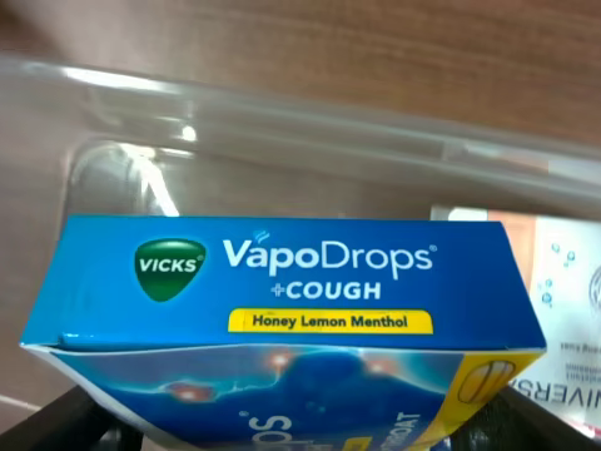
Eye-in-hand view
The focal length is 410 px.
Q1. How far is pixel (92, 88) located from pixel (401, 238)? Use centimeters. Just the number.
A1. 22.4

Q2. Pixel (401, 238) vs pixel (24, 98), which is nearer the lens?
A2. pixel (401, 238)

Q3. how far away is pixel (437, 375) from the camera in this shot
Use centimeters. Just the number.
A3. 5.7

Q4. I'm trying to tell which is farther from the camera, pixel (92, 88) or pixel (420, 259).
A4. pixel (92, 88)

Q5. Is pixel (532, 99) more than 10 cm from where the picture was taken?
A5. Yes

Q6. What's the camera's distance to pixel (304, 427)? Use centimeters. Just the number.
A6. 6.9

